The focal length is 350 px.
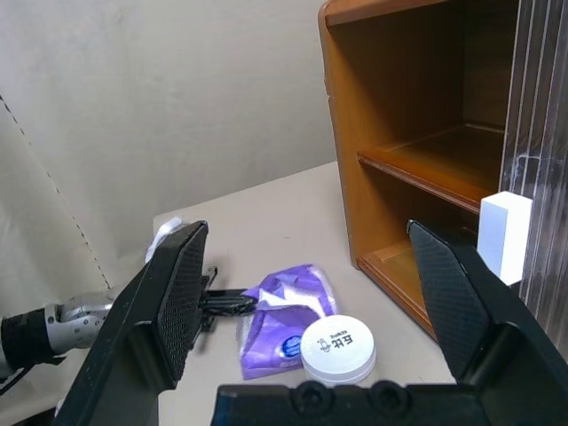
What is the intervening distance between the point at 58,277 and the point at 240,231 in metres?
0.617

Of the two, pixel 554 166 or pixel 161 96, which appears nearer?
pixel 554 166

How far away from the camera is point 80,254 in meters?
0.890

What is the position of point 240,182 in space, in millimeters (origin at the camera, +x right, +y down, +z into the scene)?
(-103, -80, 935)

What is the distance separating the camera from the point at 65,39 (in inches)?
28.22

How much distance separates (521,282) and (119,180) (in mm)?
846

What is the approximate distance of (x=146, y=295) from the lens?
73 millimetres

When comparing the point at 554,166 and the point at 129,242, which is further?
the point at 129,242

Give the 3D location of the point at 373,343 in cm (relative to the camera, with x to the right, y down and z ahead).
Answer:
(6.4, 8.9, 23.6)

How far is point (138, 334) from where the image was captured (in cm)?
6.7

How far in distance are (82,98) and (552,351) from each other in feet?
2.943

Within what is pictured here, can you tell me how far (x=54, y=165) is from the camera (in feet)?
2.621

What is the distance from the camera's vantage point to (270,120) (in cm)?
89.0

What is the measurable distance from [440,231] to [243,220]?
1.719ft

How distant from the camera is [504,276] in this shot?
20.1cm

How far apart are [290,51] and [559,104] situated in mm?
767

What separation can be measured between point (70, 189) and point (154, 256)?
2.894 feet

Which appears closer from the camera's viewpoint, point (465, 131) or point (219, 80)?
point (465, 131)

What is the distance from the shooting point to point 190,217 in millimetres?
663

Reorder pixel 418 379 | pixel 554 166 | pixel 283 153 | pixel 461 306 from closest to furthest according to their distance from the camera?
pixel 461 306 → pixel 554 166 → pixel 418 379 → pixel 283 153

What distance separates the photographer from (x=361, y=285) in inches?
16.06

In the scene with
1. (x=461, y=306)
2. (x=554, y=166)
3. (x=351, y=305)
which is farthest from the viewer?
(x=351, y=305)

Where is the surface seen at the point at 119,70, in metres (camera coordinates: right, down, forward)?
(-0.353, -0.313, 0.764)
